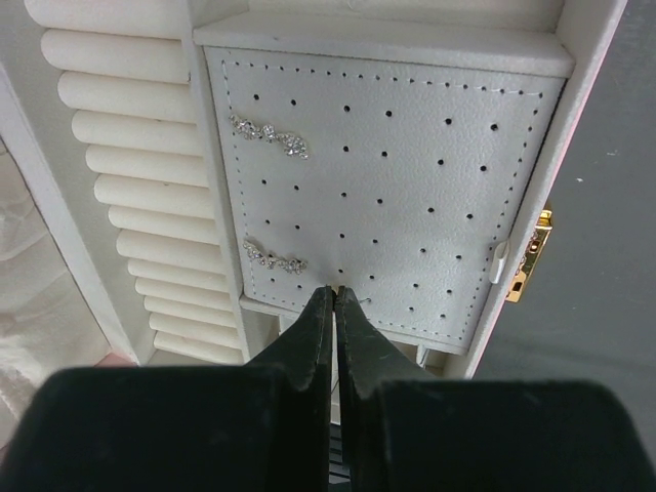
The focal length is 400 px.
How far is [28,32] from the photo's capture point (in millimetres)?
128

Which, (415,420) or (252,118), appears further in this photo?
(252,118)

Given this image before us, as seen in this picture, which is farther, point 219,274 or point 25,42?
point 219,274

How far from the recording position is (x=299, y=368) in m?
0.076

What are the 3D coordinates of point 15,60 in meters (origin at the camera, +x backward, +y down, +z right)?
(-0.126, -0.059, -0.101)

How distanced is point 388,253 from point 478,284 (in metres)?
0.032

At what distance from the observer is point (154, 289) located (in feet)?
0.651

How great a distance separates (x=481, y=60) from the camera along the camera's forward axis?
9.5 cm

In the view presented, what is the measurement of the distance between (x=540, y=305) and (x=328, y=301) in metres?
0.163

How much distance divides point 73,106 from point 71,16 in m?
0.031

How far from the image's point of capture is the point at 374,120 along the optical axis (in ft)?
0.370

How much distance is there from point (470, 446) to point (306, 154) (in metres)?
0.106

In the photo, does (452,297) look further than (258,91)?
Yes

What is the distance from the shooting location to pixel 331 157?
4.86 inches

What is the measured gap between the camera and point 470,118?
0.343 ft

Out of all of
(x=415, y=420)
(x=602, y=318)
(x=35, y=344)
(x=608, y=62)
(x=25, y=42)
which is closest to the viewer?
(x=415, y=420)

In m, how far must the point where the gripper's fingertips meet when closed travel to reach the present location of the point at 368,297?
0.013

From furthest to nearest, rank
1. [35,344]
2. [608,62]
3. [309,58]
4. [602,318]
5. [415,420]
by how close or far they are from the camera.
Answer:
[602,318] > [35,344] > [608,62] > [309,58] > [415,420]

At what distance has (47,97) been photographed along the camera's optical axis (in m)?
0.137

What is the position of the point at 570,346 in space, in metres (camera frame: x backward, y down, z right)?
(-0.246, 0.062, 0.147)

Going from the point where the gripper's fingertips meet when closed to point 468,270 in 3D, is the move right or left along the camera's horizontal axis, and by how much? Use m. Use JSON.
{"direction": "right", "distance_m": 0.044}

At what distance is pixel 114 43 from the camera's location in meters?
0.127

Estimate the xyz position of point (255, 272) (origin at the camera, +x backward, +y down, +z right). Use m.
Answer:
(-0.163, 0.010, -0.032)

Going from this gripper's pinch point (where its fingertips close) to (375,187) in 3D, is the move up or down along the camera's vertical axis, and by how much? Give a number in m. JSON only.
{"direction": "up", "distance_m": 0.038}

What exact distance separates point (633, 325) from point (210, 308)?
233 millimetres

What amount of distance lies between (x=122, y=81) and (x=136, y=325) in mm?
126

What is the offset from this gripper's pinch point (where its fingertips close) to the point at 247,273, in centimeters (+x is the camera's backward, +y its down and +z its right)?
(-1.6, -0.8, -3.6)
